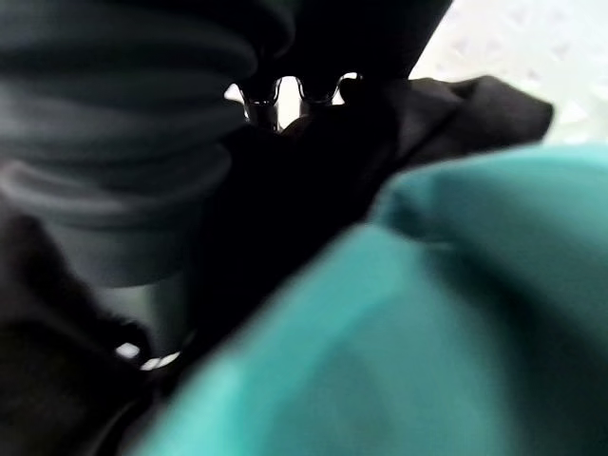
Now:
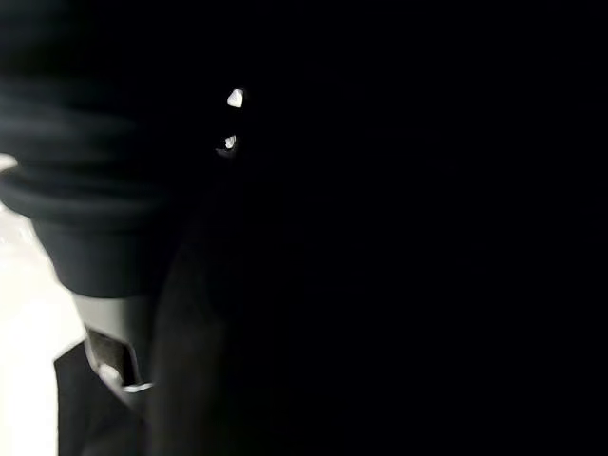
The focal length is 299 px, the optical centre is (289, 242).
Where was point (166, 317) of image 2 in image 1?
on the gripper
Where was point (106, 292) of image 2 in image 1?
on the gripper
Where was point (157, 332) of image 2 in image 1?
on the gripper
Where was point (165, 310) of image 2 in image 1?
on the gripper
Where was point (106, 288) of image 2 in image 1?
on the gripper
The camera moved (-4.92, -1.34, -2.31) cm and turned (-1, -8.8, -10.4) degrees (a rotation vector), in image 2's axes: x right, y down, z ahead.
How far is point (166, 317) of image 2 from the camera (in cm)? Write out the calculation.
Same point in image 1: it moves with the camera, so can't triangulate
Estimated depth ~ 6.8 cm
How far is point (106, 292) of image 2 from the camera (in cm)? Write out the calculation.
Same point in image 1: it moves with the camera, so can't triangulate
Estimated depth ~ 9.5 cm
